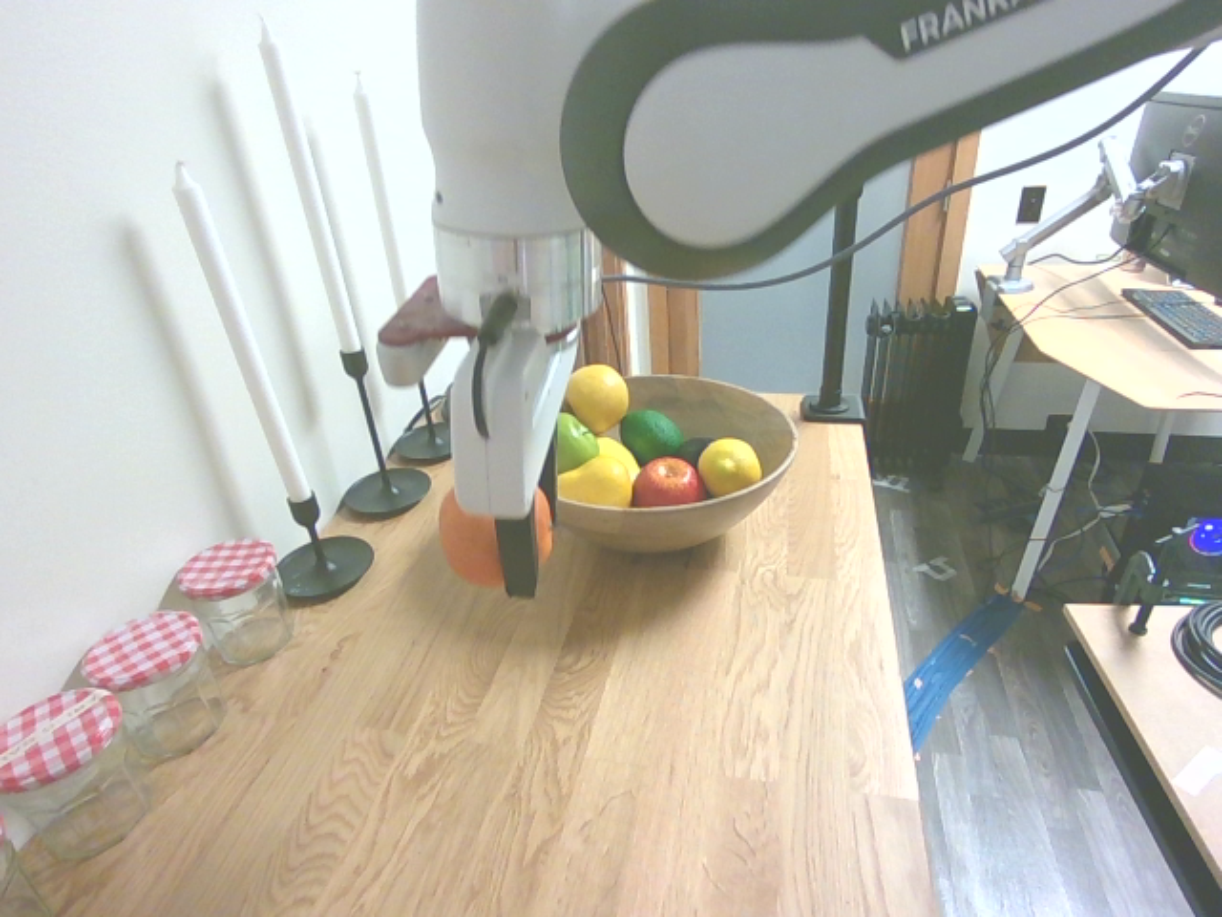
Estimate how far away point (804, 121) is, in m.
0.251
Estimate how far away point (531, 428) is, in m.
0.371
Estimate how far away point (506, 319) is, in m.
0.358
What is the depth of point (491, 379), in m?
0.341
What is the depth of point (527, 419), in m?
0.357
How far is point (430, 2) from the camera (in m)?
0.319
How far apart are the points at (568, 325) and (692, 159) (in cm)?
16.7
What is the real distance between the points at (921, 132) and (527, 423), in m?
0.200
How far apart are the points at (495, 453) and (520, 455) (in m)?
0.012
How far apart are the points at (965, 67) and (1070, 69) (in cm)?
3.7
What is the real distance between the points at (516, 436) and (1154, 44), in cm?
27.8
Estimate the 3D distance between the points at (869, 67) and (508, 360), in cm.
18.5
